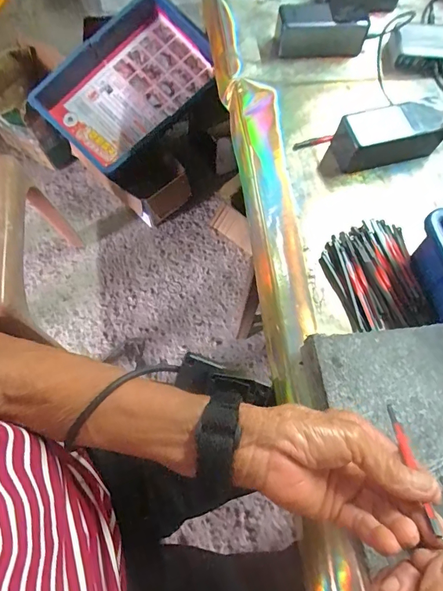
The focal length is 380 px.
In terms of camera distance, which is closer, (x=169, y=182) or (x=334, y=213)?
(x=334, y=213)

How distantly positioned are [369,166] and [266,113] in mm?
155

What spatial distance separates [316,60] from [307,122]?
5.55 inches

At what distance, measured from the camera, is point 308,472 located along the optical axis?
0.234 m

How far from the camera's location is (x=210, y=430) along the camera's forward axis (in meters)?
0.238

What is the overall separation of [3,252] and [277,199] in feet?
1.408

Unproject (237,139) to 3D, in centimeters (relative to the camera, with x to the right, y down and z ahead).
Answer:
(2.3, -22.3, 53.9)

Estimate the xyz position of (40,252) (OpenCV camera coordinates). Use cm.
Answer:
(-49.4, -11.7, 102.6)

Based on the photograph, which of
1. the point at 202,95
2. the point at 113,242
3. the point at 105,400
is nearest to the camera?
the point at 105,400

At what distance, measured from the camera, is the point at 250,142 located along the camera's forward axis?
1.714 ft

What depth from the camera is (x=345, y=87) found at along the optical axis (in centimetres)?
54.4

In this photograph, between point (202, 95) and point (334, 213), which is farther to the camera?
point (202, 95)

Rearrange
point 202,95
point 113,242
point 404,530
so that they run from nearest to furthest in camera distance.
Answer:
point 404,530, point 202,95, point 113,242

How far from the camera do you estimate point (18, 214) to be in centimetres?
61.5

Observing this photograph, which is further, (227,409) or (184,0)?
(184,0)

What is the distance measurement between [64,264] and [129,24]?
62.8 centimetres

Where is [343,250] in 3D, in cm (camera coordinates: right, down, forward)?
(13.7, -5.1, 43.0)

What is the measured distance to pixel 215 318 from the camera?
3.189ft

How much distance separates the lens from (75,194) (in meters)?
1.084

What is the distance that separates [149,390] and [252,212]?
0.309 meters

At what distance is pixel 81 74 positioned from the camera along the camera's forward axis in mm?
1006

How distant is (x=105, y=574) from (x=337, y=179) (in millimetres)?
459

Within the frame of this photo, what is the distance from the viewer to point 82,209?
106.9cm
